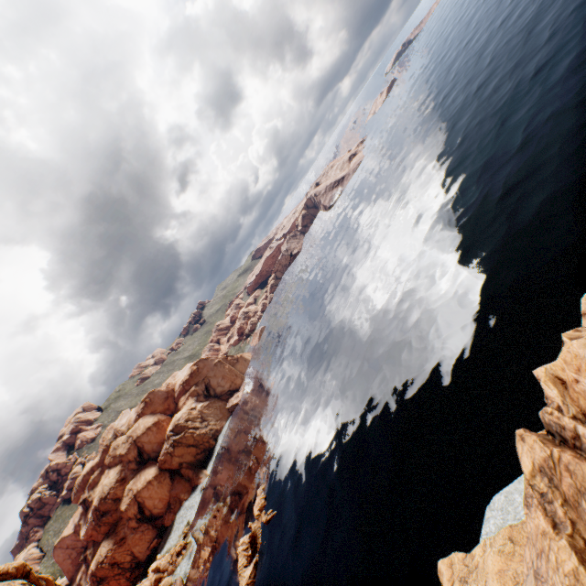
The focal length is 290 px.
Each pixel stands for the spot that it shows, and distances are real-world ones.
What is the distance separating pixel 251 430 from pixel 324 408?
112ft

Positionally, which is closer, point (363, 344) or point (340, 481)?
point (340, 481)

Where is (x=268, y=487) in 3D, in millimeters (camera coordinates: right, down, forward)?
(-4425, 35486, 53438)

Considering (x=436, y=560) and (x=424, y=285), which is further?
(x=424, y=285)

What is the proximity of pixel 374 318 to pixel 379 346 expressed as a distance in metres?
7.14

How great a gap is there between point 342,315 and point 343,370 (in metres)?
15.8

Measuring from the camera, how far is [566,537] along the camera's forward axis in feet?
32.6

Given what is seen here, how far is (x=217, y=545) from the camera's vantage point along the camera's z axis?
5878 centimetres

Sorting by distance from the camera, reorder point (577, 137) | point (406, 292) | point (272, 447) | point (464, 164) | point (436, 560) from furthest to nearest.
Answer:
point (272, 447), point (464, 164), point (406, 292), point (577, 137), point (436, 560)

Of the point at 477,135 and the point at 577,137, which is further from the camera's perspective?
the point at 477,135

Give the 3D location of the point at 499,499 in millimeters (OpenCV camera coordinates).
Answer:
(15734, 15734, 22328)

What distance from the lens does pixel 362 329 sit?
54719 millimetres

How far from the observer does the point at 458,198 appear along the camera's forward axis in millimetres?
50125

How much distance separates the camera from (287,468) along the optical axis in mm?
51531

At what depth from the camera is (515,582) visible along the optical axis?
1523 cm

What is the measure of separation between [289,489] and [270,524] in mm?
6032

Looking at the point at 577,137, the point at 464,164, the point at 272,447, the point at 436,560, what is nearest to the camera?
the point at 436,560

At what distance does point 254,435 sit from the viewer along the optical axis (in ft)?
240

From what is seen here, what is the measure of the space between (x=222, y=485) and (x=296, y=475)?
3697 cm

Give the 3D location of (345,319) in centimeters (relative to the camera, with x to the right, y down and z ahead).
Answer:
(1137, 563, 6325)

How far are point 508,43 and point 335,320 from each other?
242ft

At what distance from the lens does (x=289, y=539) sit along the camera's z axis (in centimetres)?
4088

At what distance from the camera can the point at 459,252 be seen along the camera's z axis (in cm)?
4225
